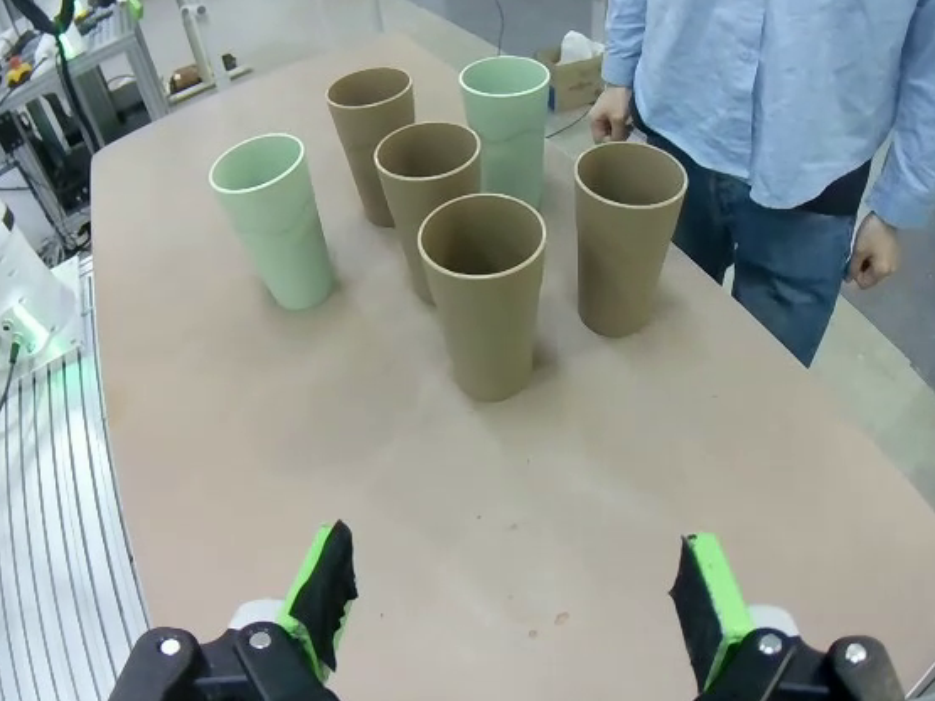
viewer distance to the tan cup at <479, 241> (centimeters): 45.4
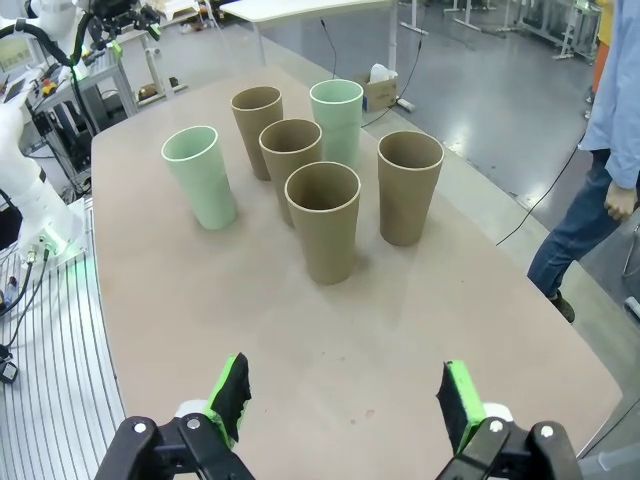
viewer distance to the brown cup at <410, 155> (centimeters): 48.6
